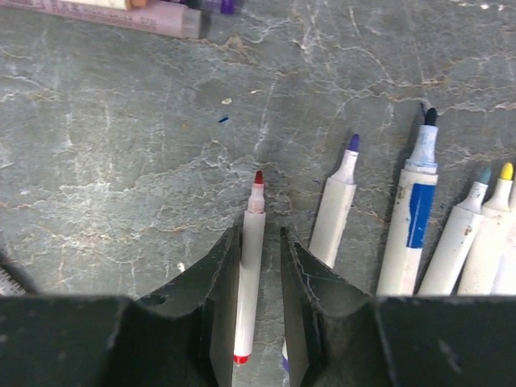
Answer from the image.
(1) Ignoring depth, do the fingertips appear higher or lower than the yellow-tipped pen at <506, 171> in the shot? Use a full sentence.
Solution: In the shot, the fingertips appear lower than the yellow-tipped pen at <506, 171>.
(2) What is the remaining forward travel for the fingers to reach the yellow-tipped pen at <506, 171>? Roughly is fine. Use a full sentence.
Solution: The axial distance from the jaws to the yellow-tipped pen at <506, 171> is 2 centimeters.
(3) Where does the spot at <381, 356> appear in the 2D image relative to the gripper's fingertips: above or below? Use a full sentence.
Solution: The spot at <381, 356> appears below the gripper's fingertips in the 2D image.
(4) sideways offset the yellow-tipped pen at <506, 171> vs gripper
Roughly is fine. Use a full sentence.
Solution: The horizontal offset in the image from the tool tip to the yellow-tipped pen at <506, 171> is 11 centimeters right.
